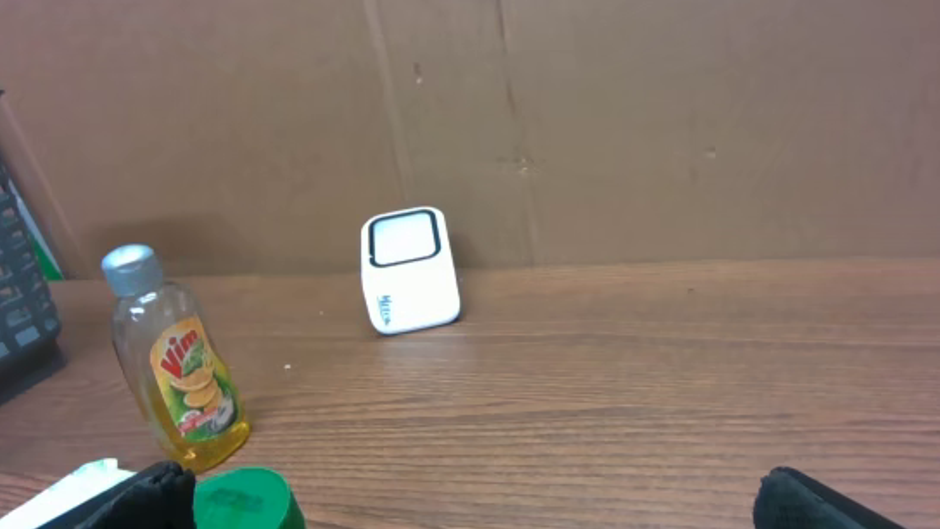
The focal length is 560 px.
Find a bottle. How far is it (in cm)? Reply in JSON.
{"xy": [173, 367], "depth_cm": 37.8}
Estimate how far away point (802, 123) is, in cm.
51.0
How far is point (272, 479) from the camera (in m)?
0.261
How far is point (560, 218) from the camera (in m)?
0.624
